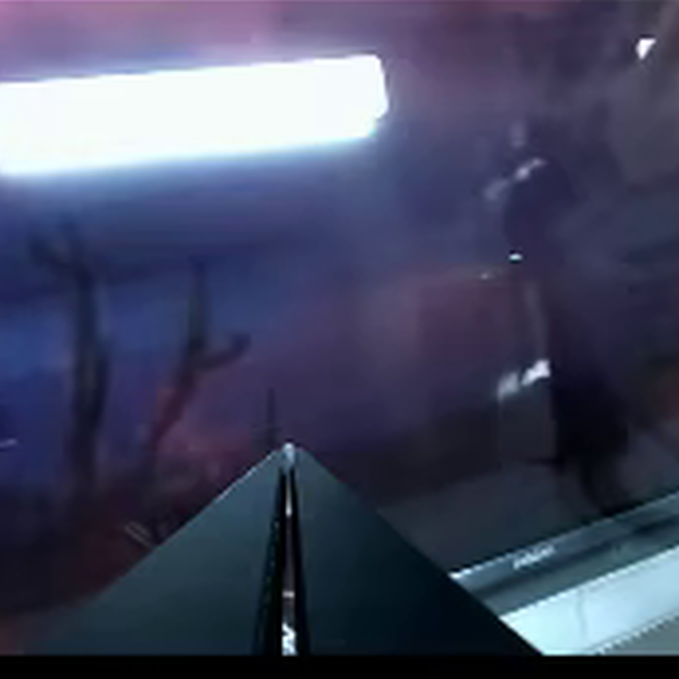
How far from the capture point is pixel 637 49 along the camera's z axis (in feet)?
1.780

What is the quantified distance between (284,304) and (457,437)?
0.123m

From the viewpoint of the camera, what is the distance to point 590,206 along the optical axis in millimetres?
533

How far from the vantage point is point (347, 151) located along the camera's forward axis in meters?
0.463

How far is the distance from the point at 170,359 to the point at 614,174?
277 millimetres

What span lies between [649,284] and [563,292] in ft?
0.215

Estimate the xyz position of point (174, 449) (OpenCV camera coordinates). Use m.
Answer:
(-0.076, 0.051, 0.429)

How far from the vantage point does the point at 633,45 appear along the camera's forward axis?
1.774 ft

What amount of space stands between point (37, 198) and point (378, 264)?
169mm

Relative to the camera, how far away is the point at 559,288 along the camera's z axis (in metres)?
0.528

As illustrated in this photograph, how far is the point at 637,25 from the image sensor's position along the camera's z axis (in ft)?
1.776

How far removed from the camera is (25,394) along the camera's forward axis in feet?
1.305

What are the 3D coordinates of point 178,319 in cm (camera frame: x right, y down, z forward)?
(-7.3, -0.9, 42.7)

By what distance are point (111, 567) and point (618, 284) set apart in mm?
321

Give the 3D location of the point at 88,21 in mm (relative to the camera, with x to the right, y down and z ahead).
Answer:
(-109, -139, 406)

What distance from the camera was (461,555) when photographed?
1.675 ft

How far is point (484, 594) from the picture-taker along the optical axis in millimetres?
512

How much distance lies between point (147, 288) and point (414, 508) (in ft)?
0.599
